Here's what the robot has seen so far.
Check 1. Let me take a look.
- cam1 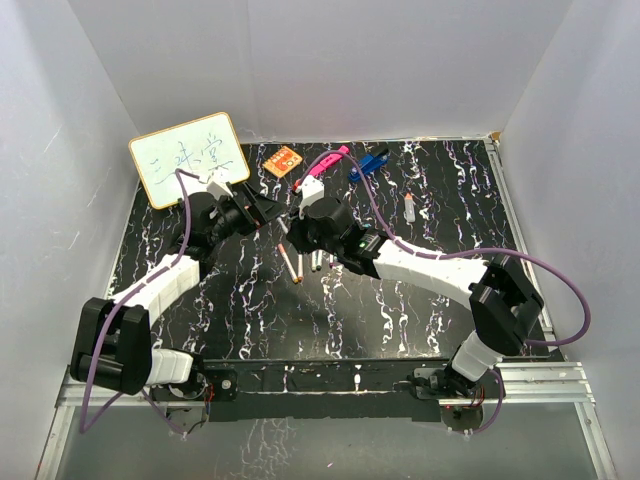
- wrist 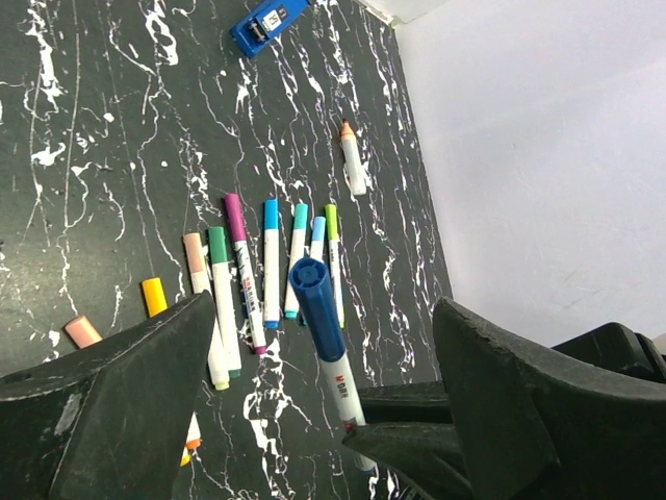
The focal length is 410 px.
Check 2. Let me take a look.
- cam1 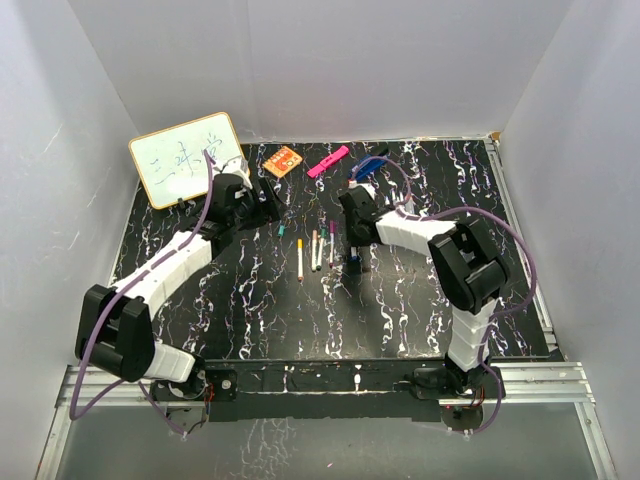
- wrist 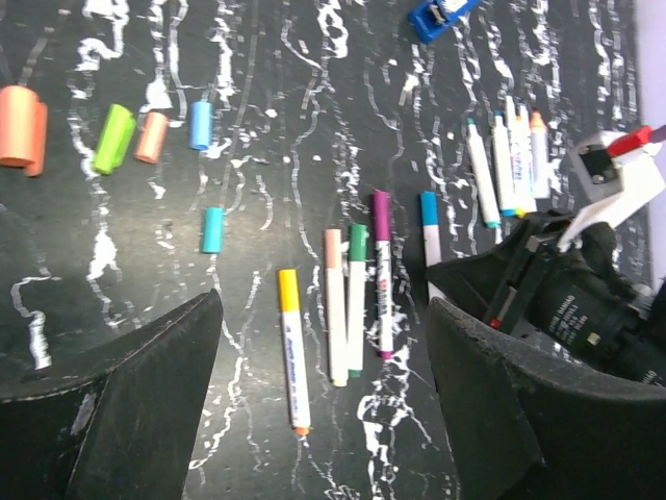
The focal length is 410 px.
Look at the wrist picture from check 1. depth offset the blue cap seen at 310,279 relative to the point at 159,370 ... 0.8 inches
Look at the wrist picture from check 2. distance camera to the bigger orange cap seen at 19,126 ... 8.3 inches
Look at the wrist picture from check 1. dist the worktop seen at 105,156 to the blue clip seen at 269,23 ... 8.6 inches
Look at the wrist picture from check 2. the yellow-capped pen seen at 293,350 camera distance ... 11.7 inches
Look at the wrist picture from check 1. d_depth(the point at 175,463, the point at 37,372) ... 1.5 inches
